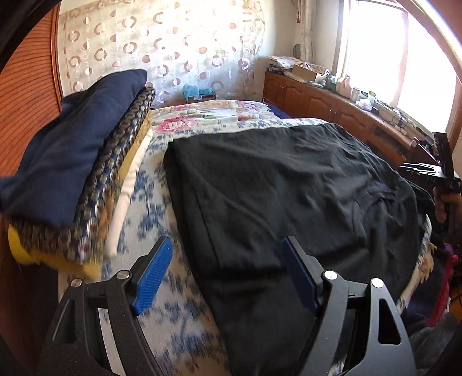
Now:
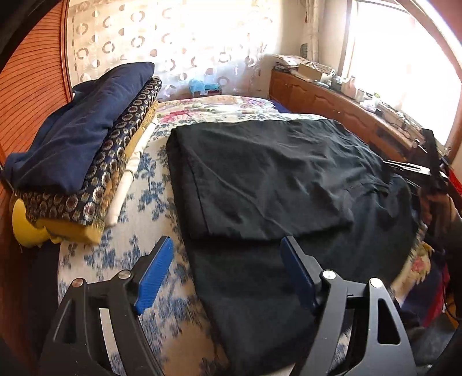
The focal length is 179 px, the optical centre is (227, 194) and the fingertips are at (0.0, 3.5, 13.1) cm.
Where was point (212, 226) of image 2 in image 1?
[222, 257]
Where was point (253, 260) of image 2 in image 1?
[269, 292]
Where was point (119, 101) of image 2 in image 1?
[108, 116]
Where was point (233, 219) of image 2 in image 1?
[245, 248]
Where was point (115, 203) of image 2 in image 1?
[112, 231]
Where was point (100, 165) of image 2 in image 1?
[92, 193]
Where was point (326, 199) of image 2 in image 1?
[338, 215]
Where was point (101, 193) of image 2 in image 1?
[96, 226]
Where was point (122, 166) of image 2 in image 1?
[117, 190]
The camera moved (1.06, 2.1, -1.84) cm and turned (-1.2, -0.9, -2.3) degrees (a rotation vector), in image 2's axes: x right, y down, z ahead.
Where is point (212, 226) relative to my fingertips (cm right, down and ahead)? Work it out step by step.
In image 1: (222, 257)
Lens distortion: too large to triangulate
Estimated depth: about 16.6 cm
Right of the camera = (x - centre x) * depth / focal length = (212 - 227) * 16.6 / 179 = -1.4 cm
Down from the camera = (y - centre y) * depth / focal length = (226 - 194) * 16.6 / 179 = 3.0 cm
From the fingertips = (right, down, depth) - fingertips = (-1.4, 3.0, 16.6) - (0.0, 3.5, 13.1) = (-1.4, -0.5, 3.5) cm
Between the fingers? no
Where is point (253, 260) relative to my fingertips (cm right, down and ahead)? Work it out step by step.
In image 1: (269, 292)
Lens distortion: too large to triangulate
Estimated depth: about 15.7 cm
Right of the camera: about 2.4 cm
Down from the camera: about 6.2 cm
From the fingertips = (right, down, depth) - fingertips = (2.4, 6.2, 15.7) - (0.0, 3.5, 13.1) = (2.4, 2.7, 2.6) cm
Between the fingers? no
